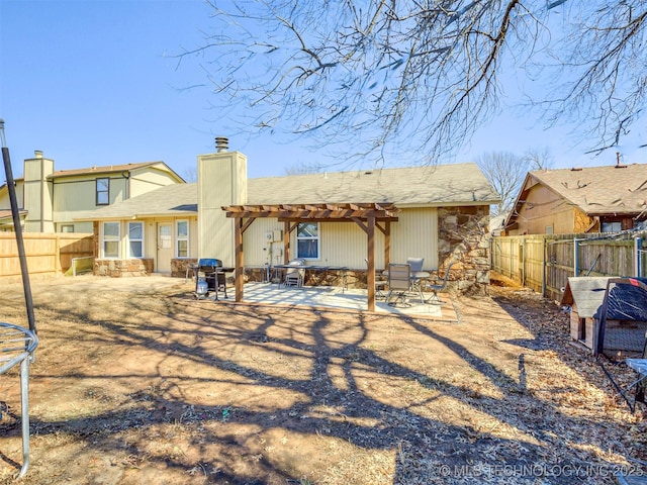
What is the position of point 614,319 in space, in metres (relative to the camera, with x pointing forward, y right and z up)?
(4.34, 3.91, -1.04)

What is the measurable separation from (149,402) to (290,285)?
23.5ft

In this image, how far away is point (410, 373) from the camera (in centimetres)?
404

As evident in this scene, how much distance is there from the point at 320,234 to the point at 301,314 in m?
3.99

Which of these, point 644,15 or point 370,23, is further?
point 644,15

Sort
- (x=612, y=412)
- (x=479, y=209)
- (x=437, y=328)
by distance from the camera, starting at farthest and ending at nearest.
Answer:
(x=479, y=209)
(x=437, y=328)
(x=612, y=412)

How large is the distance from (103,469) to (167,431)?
52 cm

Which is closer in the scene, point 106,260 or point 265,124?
point 265,124

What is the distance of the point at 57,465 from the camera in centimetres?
238

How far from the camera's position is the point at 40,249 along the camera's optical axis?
12906mm

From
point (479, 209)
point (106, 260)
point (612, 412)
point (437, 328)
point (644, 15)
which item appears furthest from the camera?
point (106, 260)

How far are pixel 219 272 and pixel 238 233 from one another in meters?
1.24

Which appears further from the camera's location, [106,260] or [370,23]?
[106,260]

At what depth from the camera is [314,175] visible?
14.0 metres

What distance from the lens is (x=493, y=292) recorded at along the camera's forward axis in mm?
10211

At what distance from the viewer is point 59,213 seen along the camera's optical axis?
17797 millimetres

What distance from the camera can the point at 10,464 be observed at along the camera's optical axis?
2393 mm

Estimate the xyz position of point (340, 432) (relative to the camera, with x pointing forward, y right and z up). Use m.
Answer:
(2.79, 0.14, -1.65)

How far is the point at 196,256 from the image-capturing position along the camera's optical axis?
12.4 meters

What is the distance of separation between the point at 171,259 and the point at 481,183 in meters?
11.6

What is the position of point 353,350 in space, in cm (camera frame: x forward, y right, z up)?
(488, 45, -163)

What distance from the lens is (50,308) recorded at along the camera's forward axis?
7.51 m

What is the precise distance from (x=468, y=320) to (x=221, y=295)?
21.1 ft
